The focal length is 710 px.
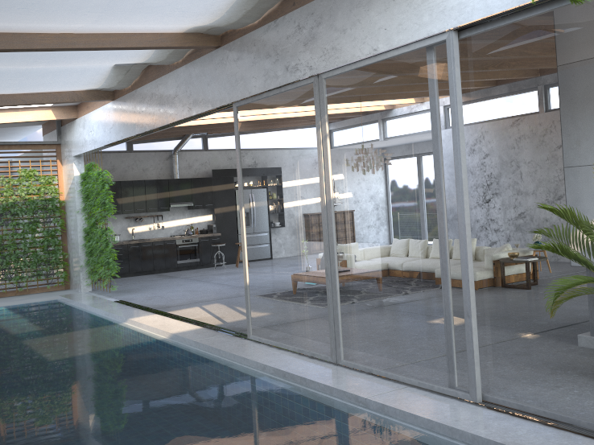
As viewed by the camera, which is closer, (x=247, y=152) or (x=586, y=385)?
(x=586, y=385)

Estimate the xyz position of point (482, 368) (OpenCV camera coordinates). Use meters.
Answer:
(1.36, 1.08, 5.23)

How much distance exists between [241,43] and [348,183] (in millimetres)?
2505

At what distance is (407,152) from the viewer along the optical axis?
565 cm

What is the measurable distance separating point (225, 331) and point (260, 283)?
1.20m

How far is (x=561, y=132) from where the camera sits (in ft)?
14.6

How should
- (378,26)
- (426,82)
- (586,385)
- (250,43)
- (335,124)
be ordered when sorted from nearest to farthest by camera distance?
(586,385)
(426,82)
(378,26)
(335,124)
(250,43)

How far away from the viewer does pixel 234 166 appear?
63.2 feet

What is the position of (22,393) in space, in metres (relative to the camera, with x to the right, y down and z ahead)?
(-2.53, 1.58, 6.82)

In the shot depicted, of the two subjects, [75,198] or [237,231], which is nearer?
[75,198]

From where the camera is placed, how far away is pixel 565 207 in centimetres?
448

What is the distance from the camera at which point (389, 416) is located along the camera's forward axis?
5.27 m

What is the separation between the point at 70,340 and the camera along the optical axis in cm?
947

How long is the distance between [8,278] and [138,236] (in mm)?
3828

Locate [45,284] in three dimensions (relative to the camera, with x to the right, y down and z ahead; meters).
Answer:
(-5.23, 1.28, 15.23)

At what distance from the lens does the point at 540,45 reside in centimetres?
454

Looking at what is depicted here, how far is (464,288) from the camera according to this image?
520cm

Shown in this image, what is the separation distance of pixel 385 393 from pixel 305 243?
1.94 metres

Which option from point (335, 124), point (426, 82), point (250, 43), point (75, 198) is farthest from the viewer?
point (75, 198)

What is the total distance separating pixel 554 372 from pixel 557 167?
135 cm

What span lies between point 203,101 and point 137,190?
907 cm

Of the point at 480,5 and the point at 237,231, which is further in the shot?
the point at 237,231

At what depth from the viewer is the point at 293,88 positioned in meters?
7.07
